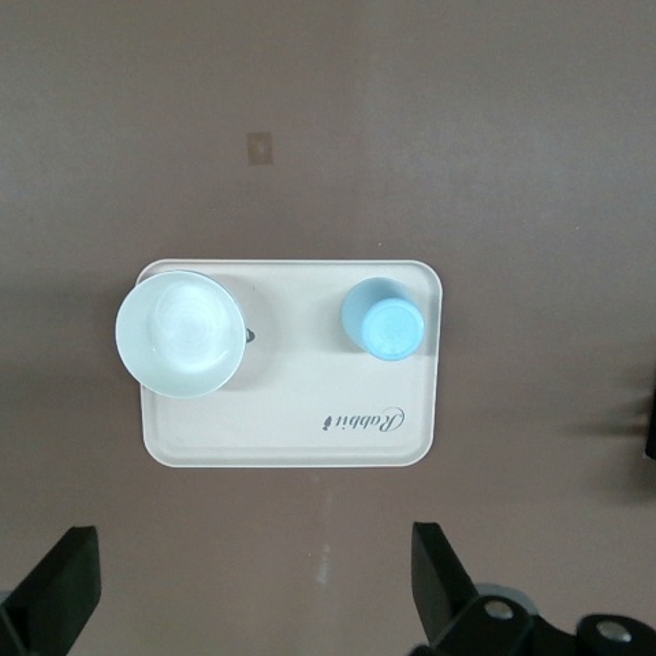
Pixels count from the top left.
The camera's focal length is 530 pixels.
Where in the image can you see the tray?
287,417
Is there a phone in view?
No
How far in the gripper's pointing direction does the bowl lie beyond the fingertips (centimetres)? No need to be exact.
~37 centimeters
